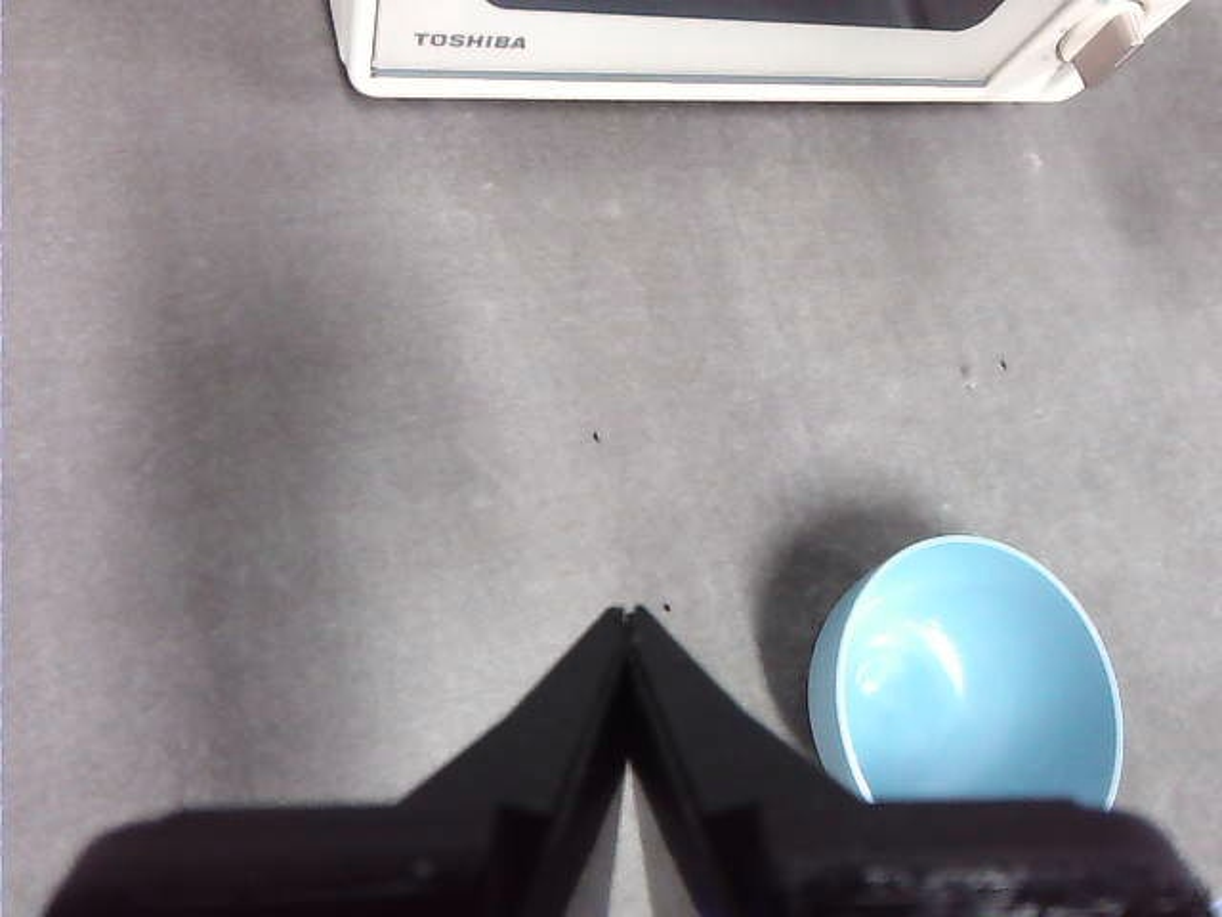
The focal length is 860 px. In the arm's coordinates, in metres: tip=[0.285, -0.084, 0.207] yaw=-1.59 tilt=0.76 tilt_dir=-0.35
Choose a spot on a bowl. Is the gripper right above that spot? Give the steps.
Bowl: at (965, 673)
Where the gripper would land: (460, 737)
Error right in the image ≈ 0.210 m
Error up in the image ≈ 0.028 m
Image right, in the arm's axes = (cos(yaw), sin(yaw)) = (cos(-1.59), sin(-1.59)) = (-0.019, -1.000)
Image up, in the arm's axes = (-sin(yaw), cos(yaw)) = (1.000, -0.019)
Move = error right × image right + error up × image up = 0.210 × (-0.019, -1.000) + 0.028 × (1.000, -0.019) = (0.024, -0.211) m
Goal = tip + move = (0.285, -0.084) + (0.024, -0.211) = (0.309, -0.295) m
Distance to move = √(0.024² + (-0.211)²) = 0.212 m
Lined up (within 0.02 m)? 0.212 ≥ 0.02, so no
